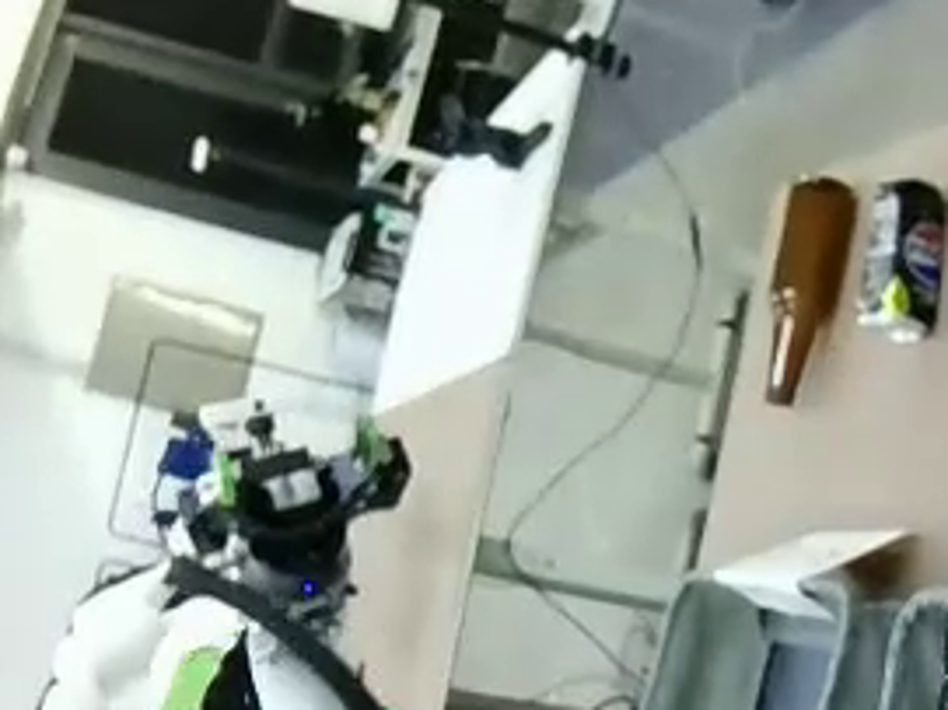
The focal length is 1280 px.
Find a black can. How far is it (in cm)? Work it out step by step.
Pixel: (904, 267)
Edge pixels: (895, 340), (911, 180)
Size in pixels = √((911 - 895)² + (340 - 180)²) = 161 px
Actual size ≈ 11.7 cm
Depth = focal length · actual size / size in pixels = 1280 · 11.7 / 161 = 93.0 cm
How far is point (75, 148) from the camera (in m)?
5.313
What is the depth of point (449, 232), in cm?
252.6
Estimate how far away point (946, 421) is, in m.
0.856
